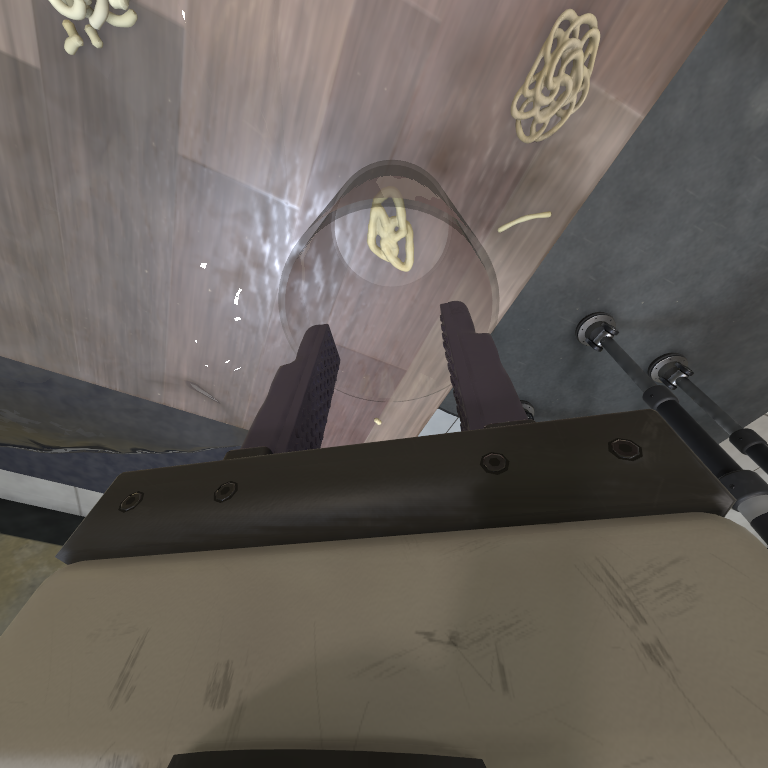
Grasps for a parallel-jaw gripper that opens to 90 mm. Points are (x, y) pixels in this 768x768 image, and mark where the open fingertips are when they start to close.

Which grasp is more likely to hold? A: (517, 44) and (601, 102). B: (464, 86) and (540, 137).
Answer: A

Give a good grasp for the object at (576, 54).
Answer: [[514, 58], [592, 110]]

